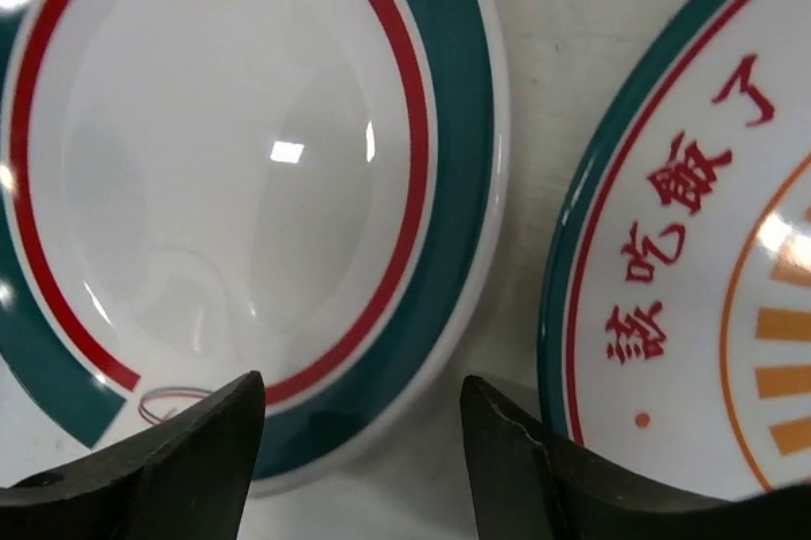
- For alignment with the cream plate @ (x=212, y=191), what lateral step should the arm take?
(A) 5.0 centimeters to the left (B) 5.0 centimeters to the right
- A
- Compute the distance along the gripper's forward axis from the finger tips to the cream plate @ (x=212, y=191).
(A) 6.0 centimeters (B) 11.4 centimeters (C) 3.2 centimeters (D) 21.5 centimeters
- A
